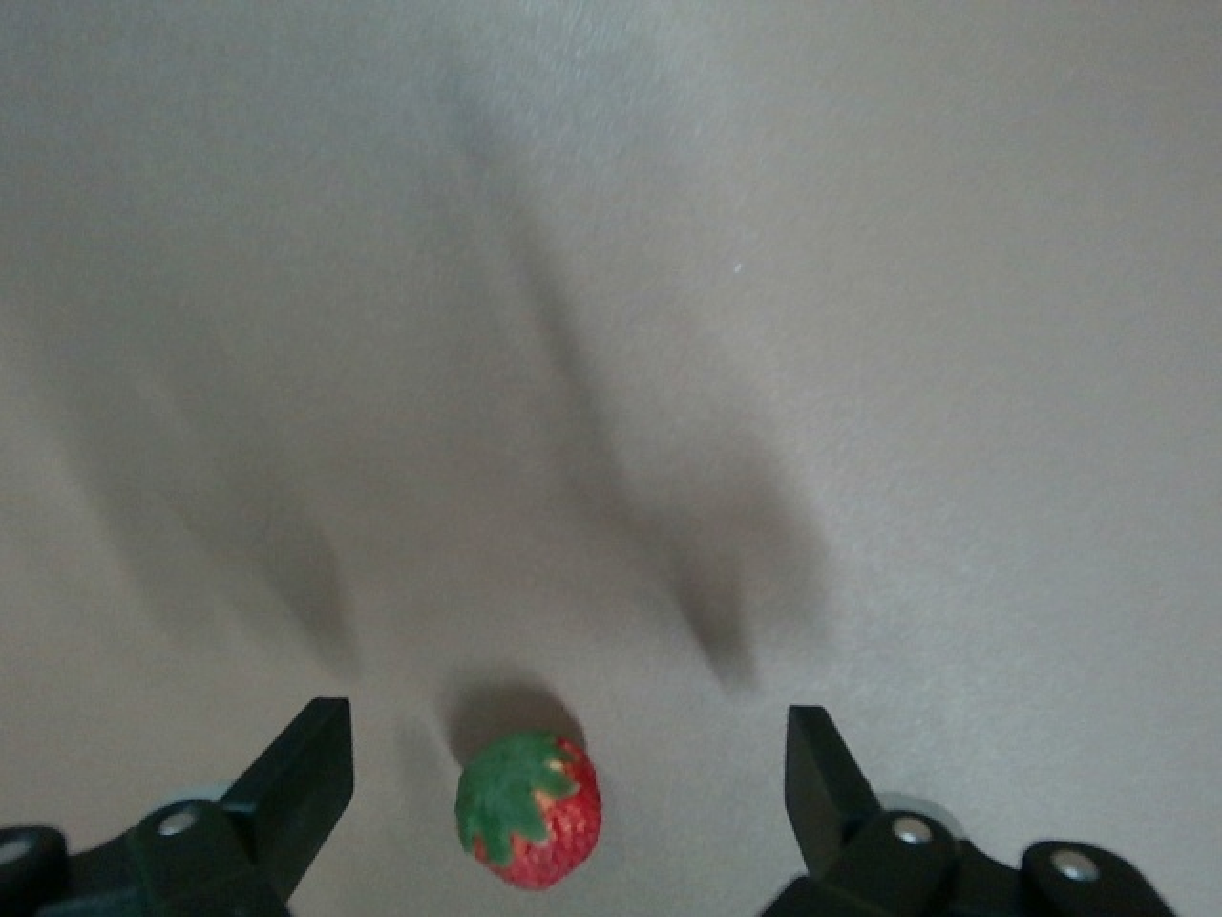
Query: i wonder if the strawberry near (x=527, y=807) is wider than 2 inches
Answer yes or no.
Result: No.
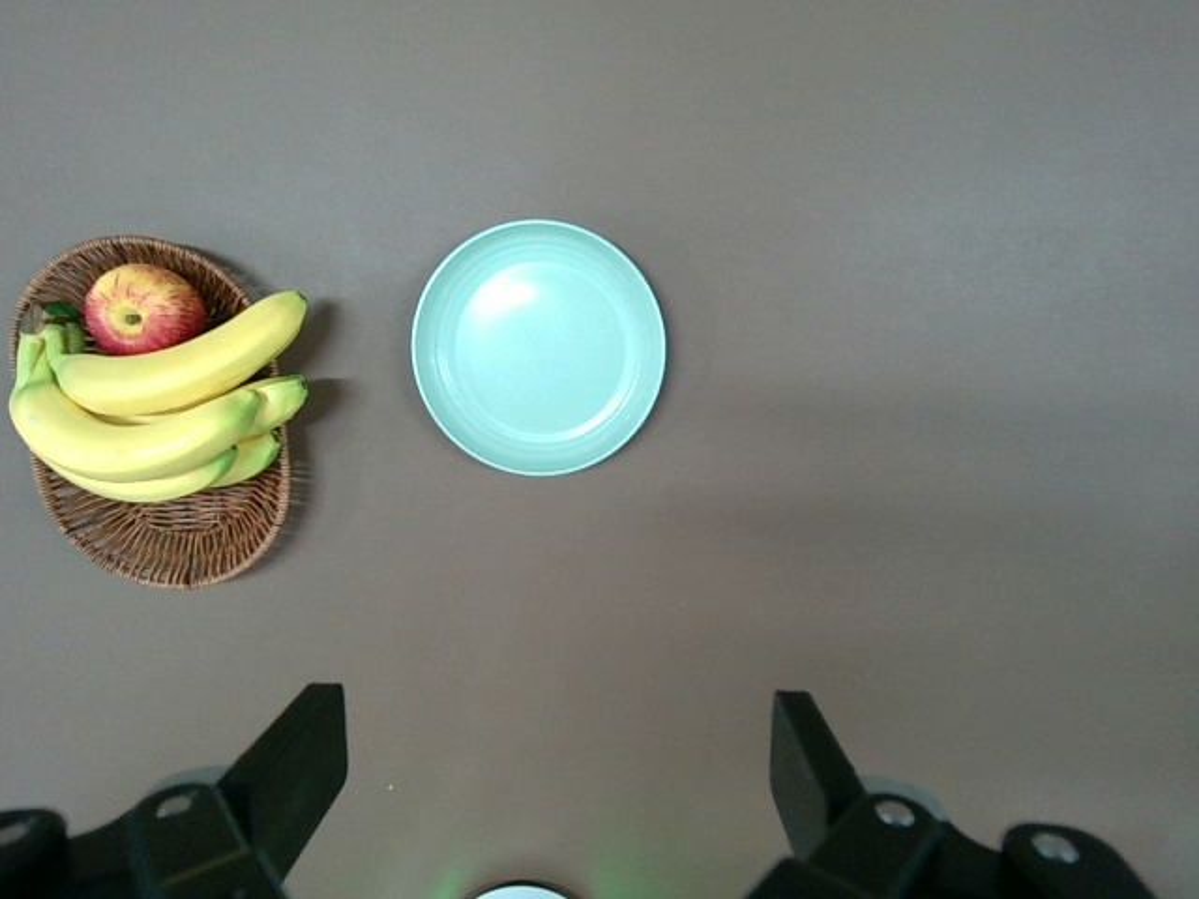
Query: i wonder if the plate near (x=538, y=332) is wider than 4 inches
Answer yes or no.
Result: Yes.
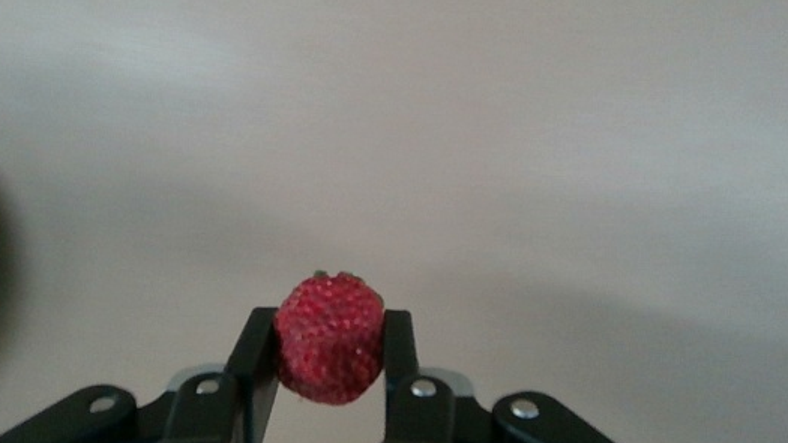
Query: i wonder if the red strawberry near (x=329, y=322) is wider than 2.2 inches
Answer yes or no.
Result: No.
